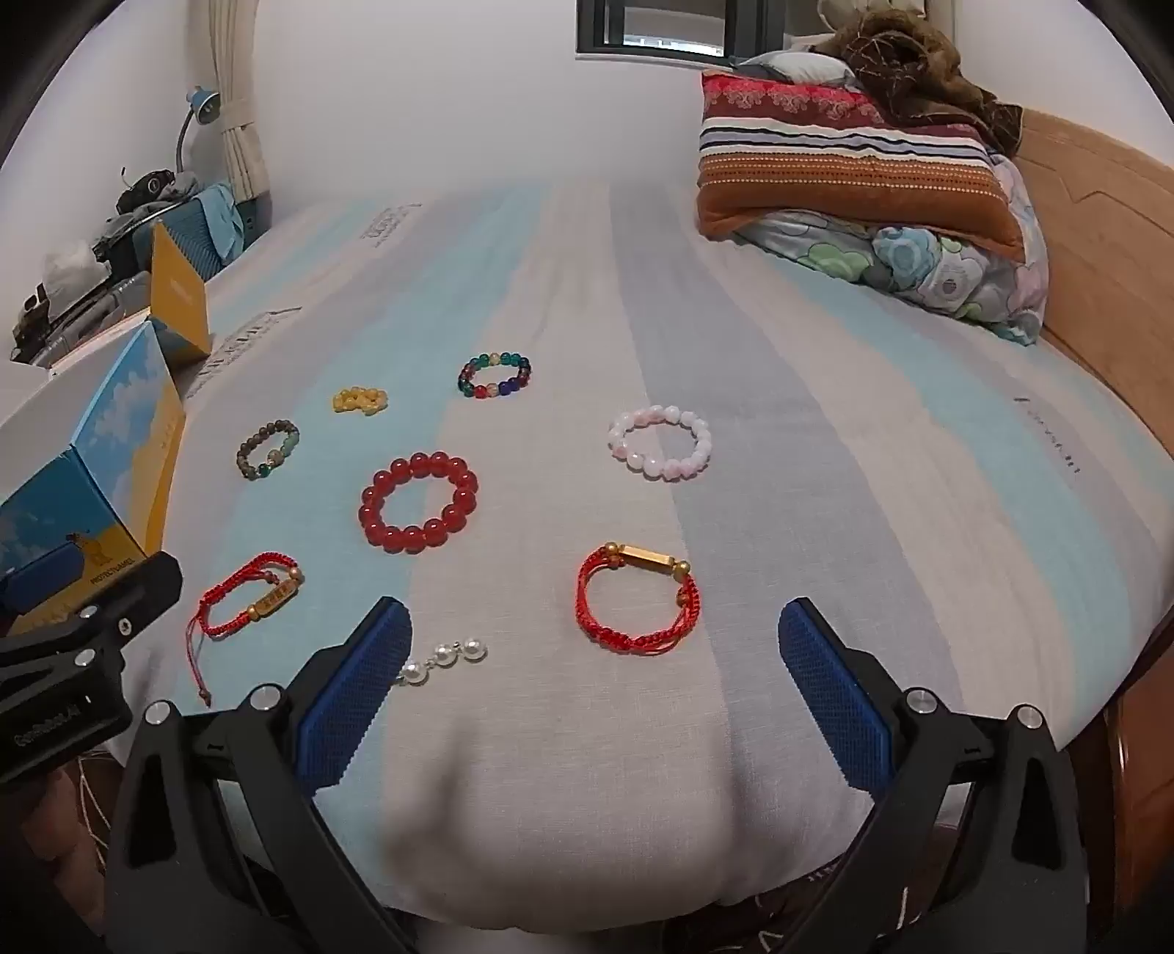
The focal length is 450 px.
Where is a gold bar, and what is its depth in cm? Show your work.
Position in the image: (654, 561)
Edge pixels: (619, 551), (674, 566)
Size in pixels = sqrt((674 - 619)^2 + (566 - 551)^2) = 57 px
Actual size: about 2.9 cm
Distance = focal length * actual size / size in pixels = 450 * 2.9 / 57 = 22.9 cm
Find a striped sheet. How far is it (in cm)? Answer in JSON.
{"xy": [968, 505], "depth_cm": 26.5}
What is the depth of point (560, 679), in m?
0.185
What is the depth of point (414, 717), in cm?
16.6
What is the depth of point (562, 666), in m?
0.190
